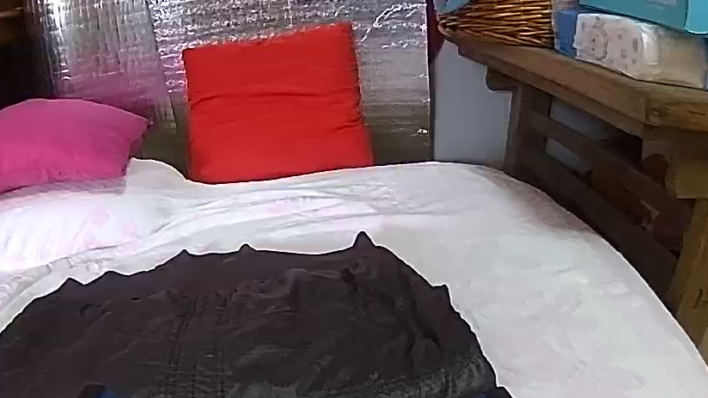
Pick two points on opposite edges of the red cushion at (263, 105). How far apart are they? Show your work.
Physical span ≈ 39.5 cm
Edge pixels: (189, 116), (359, 93)
Apparent span = √((359 − 189)² + (116 − 93)²) = 172 px
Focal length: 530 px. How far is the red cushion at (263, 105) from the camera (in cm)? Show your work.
Depth = focal length × physical span ÷ apparent span = 530 × 39.5 ÷ 172 = 121.7 cm
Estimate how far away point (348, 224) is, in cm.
81.4
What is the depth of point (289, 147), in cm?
112.0
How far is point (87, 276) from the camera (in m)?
0.79
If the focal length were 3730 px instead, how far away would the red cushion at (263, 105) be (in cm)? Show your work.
Depth = focal length × physical span ÷ apparent span = 3730 × 39.5 ÷ 172 = 856.6 cm
